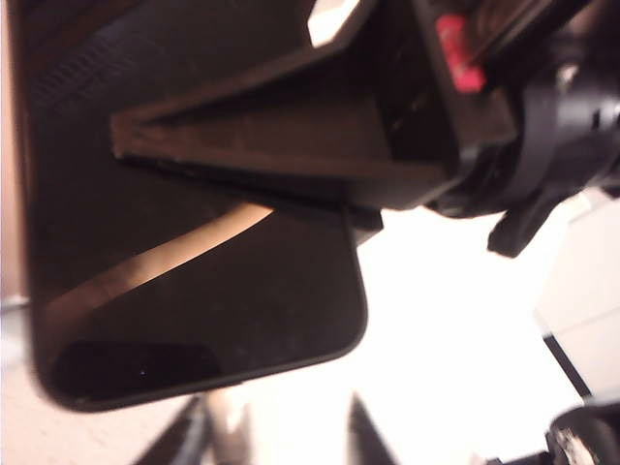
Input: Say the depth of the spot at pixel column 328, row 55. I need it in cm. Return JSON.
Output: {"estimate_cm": 11.6}
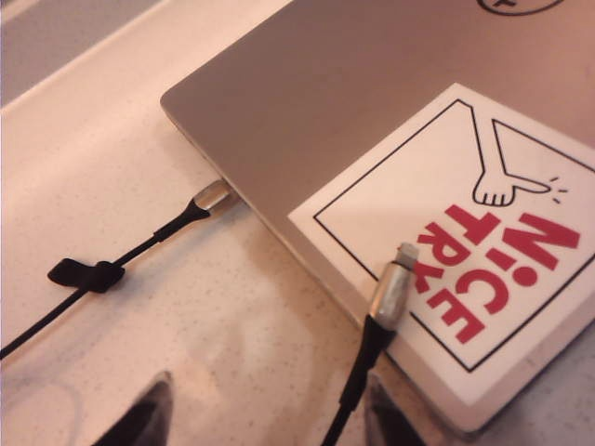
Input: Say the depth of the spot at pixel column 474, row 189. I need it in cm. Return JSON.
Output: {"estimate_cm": 14.7}
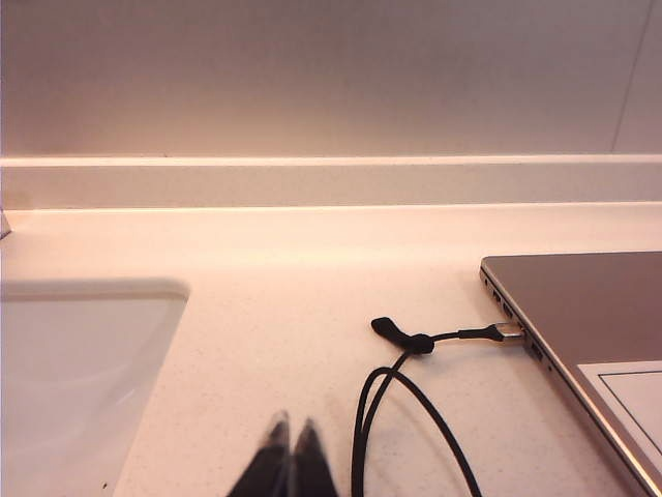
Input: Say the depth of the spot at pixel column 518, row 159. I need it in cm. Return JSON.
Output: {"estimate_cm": 52.2}
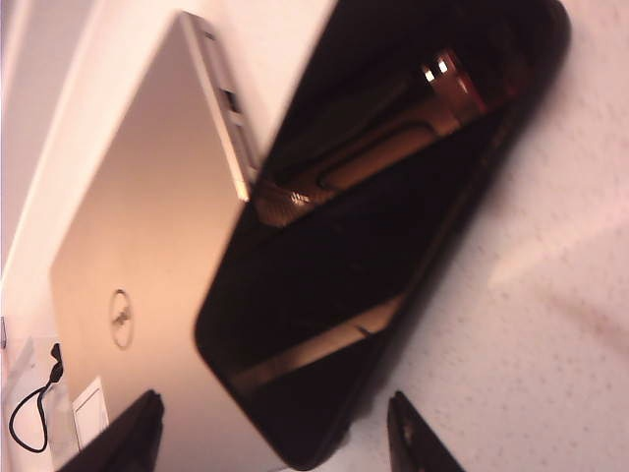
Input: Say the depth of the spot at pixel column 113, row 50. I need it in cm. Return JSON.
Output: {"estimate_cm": 35.3}
